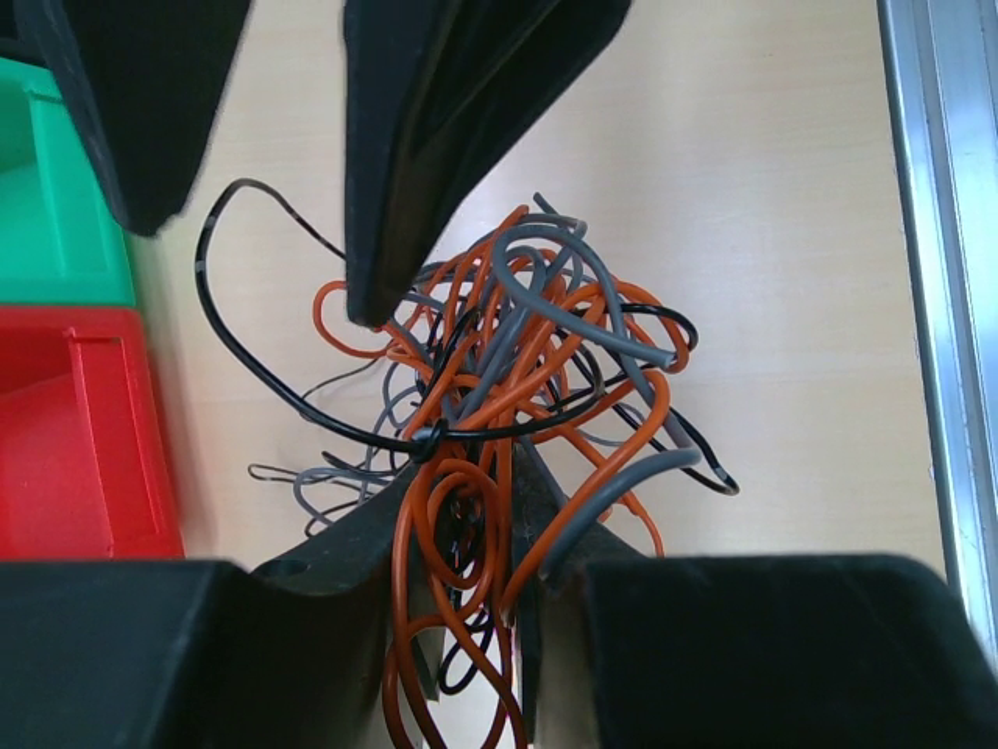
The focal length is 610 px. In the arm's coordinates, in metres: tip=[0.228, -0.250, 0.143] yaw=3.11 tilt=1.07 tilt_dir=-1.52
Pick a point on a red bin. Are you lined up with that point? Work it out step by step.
Red bin: at (74, 506)
Where the gripper would land if lowered straight down: (479, 449)
Offset right in the picture ≈ -0.226 m
Offset up in the picture ≈ -0.017 m
Picture right, in the arm's axes = (cos(yaw), sin(yaw)) = (cos(3.11), sin(3.11)) = (-1.000, 0.032)
Picture up, in the arm's axes = (-sin(yaw), cos(yaw)) = (-0.032, -1.000)
Move = offset right × picture right + offset up × picture up = -0.226 × (-1.000, 0.032) + (-0.017) × (-0.032, -1.000) = (0.227, 0.010) m
New position = tip + move = (0.228, -0.250) + (0.227, 0.010) = (0.455, -0.240) m
Length of the move = √(0.227² + 0.010²) = 0.227 m
Lined up (within 0.02 m)? 0.227 ≥ 0.02, so no
